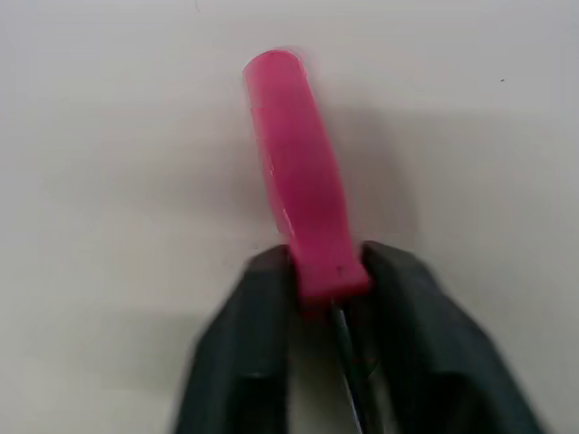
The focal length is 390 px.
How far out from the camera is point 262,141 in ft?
0.350

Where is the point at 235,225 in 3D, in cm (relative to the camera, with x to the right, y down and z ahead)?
(-1.5, 0.3, 10.9)

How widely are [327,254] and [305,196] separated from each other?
0.017 m

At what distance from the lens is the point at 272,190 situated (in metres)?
0.099

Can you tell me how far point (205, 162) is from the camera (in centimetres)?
12.2

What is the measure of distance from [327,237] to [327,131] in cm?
5.1

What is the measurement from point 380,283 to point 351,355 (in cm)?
1.7

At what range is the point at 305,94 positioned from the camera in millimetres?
112

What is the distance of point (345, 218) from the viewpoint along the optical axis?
0.092 meters

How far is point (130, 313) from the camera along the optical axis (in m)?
0.099

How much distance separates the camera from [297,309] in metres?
0.087

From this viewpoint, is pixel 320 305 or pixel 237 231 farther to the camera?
pixel 237 231

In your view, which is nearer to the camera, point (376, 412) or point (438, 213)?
point (376, 412)

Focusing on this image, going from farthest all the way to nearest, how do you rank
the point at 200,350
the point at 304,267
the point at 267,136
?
1. the point at 267,136
2. the point at 304,267
3. the point at 200,350

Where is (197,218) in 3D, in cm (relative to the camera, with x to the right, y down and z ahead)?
(-2.6, 0.1, 11.2)

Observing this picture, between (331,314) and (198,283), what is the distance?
0.037 metres

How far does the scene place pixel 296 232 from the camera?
8.9 cm

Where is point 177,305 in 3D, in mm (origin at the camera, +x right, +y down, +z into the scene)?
(-29, 23, 99)

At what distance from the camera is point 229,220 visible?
11.0cm

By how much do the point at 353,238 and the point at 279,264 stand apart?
0.107 feet

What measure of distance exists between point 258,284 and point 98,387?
5.1 centimetres

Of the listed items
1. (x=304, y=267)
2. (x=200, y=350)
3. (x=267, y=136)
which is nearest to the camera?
(x=200, y=350)

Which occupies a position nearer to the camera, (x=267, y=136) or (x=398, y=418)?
(x=398, y=418)
